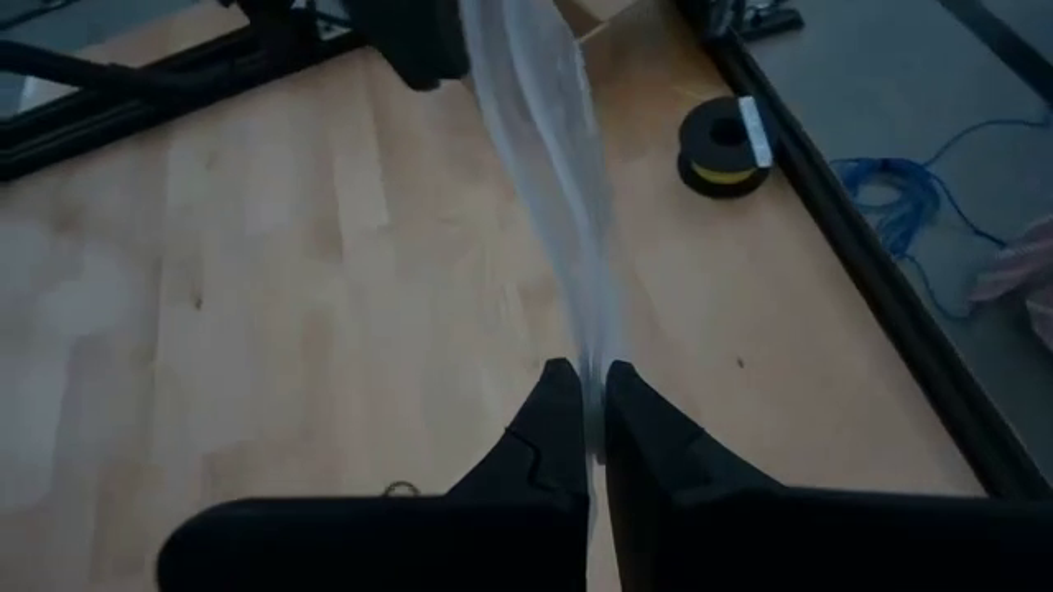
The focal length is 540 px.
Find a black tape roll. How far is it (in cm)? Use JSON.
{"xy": [718, 170], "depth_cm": 36.9}
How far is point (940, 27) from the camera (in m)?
1.26
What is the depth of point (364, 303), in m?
0.41
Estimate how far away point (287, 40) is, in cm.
52.5
